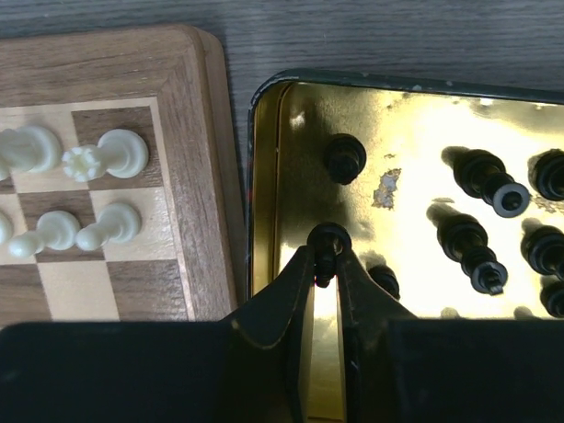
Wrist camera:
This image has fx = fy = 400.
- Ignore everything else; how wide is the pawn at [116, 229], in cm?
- 1.3 cm
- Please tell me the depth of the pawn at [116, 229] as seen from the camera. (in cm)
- 14.7 cm
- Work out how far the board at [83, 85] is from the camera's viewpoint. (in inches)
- 5.6 in
